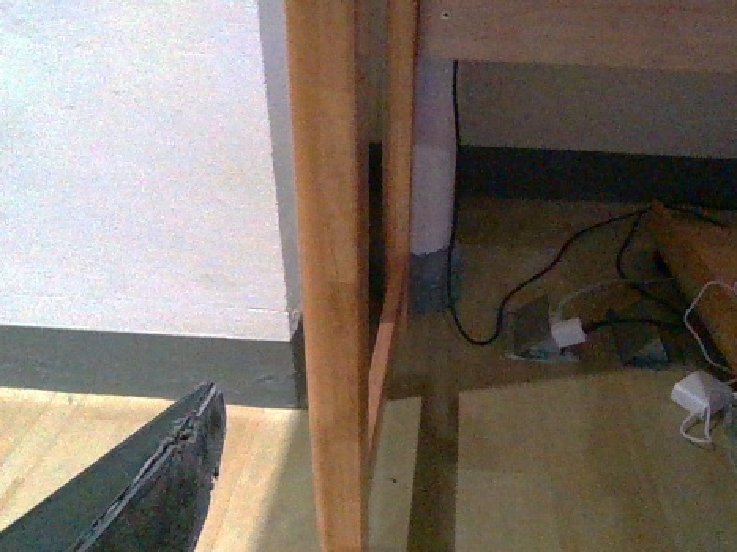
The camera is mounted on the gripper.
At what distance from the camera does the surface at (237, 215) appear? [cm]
68.9
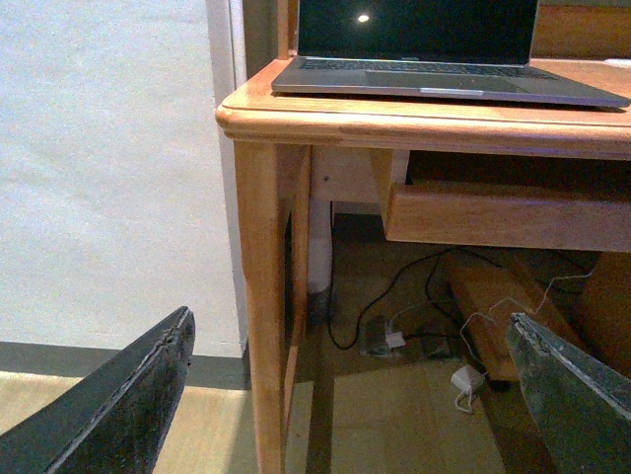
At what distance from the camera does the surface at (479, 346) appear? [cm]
96.1
